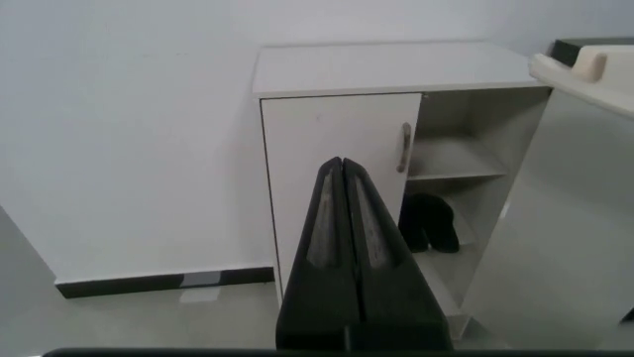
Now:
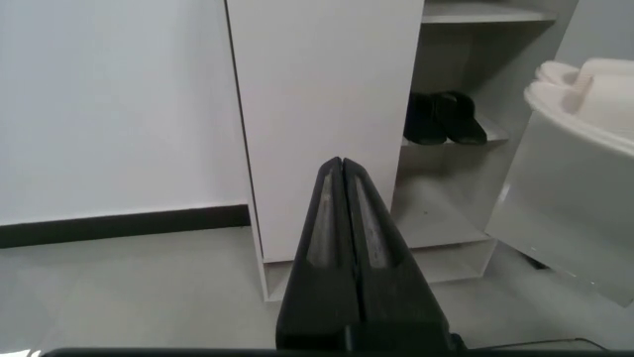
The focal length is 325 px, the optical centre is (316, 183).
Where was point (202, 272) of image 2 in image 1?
[235, 325]
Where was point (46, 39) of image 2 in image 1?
[129, 160]
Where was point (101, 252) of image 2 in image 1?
[154, 303]
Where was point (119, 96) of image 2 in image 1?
[177, 194]
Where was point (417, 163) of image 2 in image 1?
hidden
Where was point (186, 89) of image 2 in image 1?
[229, 189]
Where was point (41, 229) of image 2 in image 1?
[107, 283]
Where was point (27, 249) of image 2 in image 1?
[96, 298]
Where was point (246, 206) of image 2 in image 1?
[271, 267]
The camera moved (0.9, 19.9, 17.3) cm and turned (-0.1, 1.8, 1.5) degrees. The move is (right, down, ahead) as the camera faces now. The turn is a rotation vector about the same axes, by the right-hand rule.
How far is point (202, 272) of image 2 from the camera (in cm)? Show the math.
Match in image 1: (235, 325)
Lens distortion: small
Corrected for the turn = (235, 325) rotated by (0.1, -1.8, -1.5) degrees = (228, 328)
Parallax in y = 328 - 272 = 56 px
Pixels from centre = 328 - 183 = 145 px
Depth = (focal length × move down - pixels from centre × move ahead) / parallax = (325 × 19.9 - 145 × 17.3) / 56 = (6467.5 - 2508.5) / 56 = 3959 / 56 = 70.7 cm
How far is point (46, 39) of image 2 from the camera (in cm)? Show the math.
Match in image 1: (129, 160)
Lens distortion: small
Corrected for the turn = (129, 160) rotated by (0.1, -1.8, -1.5) degrees = (115, 164)
Parallax in y = 164 - 39 = 125 px
Pixels from centre = 164 - 183 = -19 px
Depth = (focal length × move down - pixels from centre × move ahead) / parallax = (325 × 19.9 - (-19) × 17.3) / 125 = (6467.5 - (-328.7)) / 125 = 6796.2 / 125 = 54.4 cm
